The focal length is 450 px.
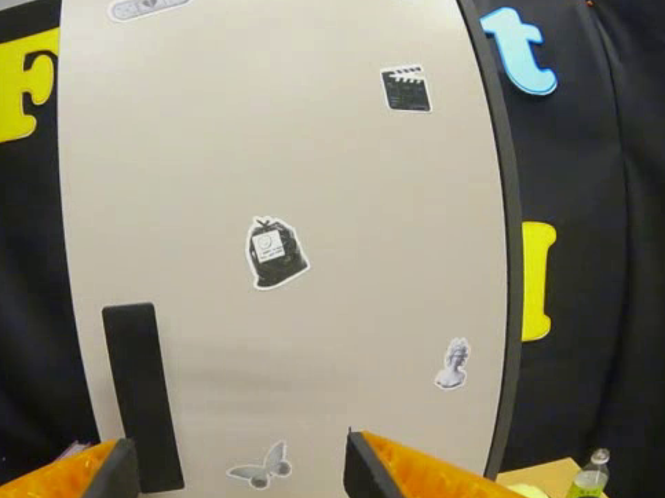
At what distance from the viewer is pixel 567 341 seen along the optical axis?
105.7 centimetres

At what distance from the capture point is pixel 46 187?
0.71 meters

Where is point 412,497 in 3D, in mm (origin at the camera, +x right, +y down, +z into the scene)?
(24, 73, 100)

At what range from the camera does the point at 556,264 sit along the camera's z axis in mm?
1034

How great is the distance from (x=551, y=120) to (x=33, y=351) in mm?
1296

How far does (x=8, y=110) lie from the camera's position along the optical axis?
0.70 metres

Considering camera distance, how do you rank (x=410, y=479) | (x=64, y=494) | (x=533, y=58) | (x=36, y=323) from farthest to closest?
(x=533, y=58) → (x=36, y=323) → (x=410, y=479) → (x=64, y=494)

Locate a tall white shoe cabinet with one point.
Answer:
[295,293]

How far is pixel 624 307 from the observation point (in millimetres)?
1060

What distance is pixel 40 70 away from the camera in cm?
71.1

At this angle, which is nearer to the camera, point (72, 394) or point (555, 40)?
point (72, 394)

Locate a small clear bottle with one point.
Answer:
(591,475)

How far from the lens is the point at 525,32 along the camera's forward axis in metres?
0.97

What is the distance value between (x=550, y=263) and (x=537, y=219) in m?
0.13

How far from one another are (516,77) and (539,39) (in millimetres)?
176

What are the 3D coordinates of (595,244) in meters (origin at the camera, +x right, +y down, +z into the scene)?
(0.694, -0.017, 1.037)

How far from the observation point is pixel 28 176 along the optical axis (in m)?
0.71

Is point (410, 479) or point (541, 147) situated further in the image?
point (541, 147)

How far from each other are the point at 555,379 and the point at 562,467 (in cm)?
27.8
